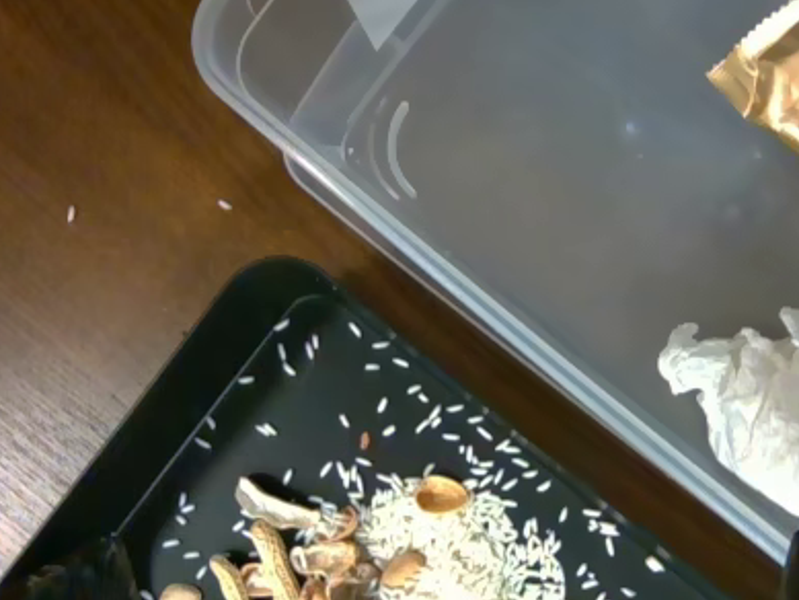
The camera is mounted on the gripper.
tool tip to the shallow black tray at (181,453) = 217 millimeters
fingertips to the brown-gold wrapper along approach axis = 174 millimeters
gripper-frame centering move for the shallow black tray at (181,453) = 117 millimeters to the left, 94 millimeters down
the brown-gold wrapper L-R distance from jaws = 116 millimeters to the right
